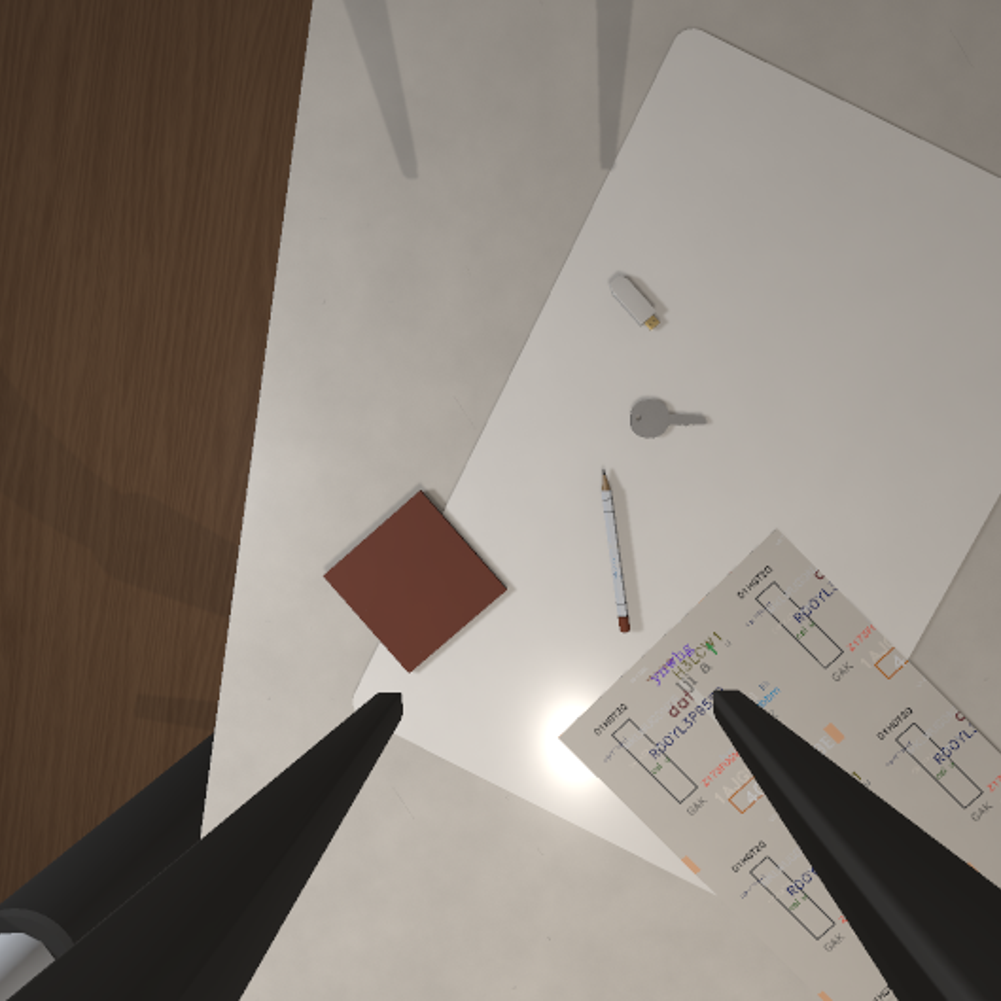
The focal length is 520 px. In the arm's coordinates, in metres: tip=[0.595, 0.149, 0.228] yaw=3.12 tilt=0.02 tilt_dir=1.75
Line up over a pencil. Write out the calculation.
Pencil: pixel (615, 555)
Going straight down, the gripper lands at: (550, 553)
Gap right in the image ≈ 0.044 m
Gap up in the image ≈ -0.001 m
Image right, in the arm's axes = (cos(yaw), sin(yaw)) = (cos(3.12), sin(3.12)) = (-1.000, 0.022)
Image up, in the arm's axes = (-sin(yaw), cos(yaw)) = (-0.022, -1.000)
Move = gap right × image right + gap up × image up = 0.044 × (-1.000, 0.022) + (-0.001) × (-0.022, -1.000) = (-0.044, 0.002) m
Goal = tip + move = (0.595, 0.149) + (-0.044, 0.002) = (0.551, 0.151) m
Distance to move = √((-0.044)² + 0.002²) = 0.044 m
Lined up before moving (within 0.02 m)? 0.044 ≥ 0.02, so no
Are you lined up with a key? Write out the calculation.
Key: pixel (657, 419)
Going straight down, the gripper lands at: (550, 553)
Gap right in the image ≈ 0.074 m
Gap up in the image ≈ 0.090 m
Image right, in the arm's axes = (cos(yaw), sin(yaw)) = (cos(3.12), sin(3.12)) = (-1.000, 0.022)
Image up, in the arm's axes = (-sin(yaw), cos(yaw)) = (-0.022, -1.000)
Move = gap right × image right + gap up × image up = 0.074 × (-1.000, 0.022) + 0.090 × (-0.022, -1.000) = (-0.076, -0.088) m
Goal = tip + move = (0.595, 0.149) + (-0.076, -0.088) = (0.519, 0.061) m
Distance to move = √((-0.076)² + (-0.088)²) = 0.116 m
Lined up (within 0.02 m)? 0.116 ≥ 0.02, so no
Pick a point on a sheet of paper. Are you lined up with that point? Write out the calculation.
Sheet of paper: pixel (835, 706)
Going straight down, the gripper lands at: (550, 553)
Gap right in the image ≈ 0.193 m
Gap up in the image ≈ -0.111 m
Image right, in the arm's axes = (cos(yaw), sin(yaw)) = (cos(3.12), sin(3.12)) = (-1.000, 0.022)
Image up, in the arm's axes = (-sin(yaw), cos(yaw)) = (-0.022, -1.000)
Move = gap right × image right + gap up × image up = 0.193 × (-1.000, 0.022) + (-0.111) × (-0.022, -1.000) = (-0.191, 0.115) m
Goal = tip + move = (0.595, 0.149) + (-0.191, 0.115) = (0.404, 0.264) m
Distance to move = √((-0.191)² + 0.115²) = 0.223 m
Lined up (within 0.02 m)? 0.223 ≥ 0.02, so no
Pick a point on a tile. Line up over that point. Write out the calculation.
Tile: pixel (415, 581)
Going straight down, the gripper lands at: (550, 553)
Gap right in the image ≈ -0.094 m
Gap up in the image ≈ -0.017 m
Image right, in the arm's axes = (cos(yaw), sin(yaw)) = (cos(3.12), sin(3.12)) = (-1.000, 0.022)
Image up, in the arm's axes = (-sin(yaw), cos(yaw)) = (-0.022, -1.000)
Move = gap right × image right + gap up × image up = -0.094 × (-1.000, 0.022) + (-0.017) × (-0.022, -1.000) = (0.094, 0.015) m
Goal = tip + move = (0.595, 0.149) + (0.094, 0.015) = (0.689, 0.164) m
Distance to move = √(0.094² + 0.015²) = 0.095 m
Lined up before moving (within 0.02 m)? 0.095 ≥ 0.02, so no
